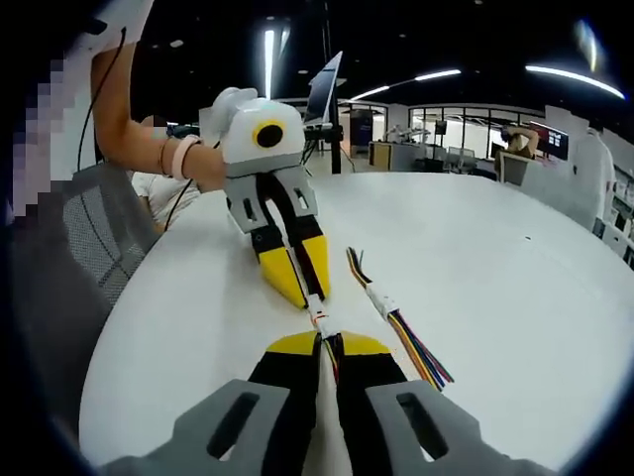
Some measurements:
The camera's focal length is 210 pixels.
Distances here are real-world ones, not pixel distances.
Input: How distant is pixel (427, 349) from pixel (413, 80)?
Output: 5583 mm
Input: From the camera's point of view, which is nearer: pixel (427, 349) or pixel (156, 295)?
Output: Pixel (427, 349)
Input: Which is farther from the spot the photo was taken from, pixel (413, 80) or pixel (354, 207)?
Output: Pixel (413, 80)
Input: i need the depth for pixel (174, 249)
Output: 238 mm
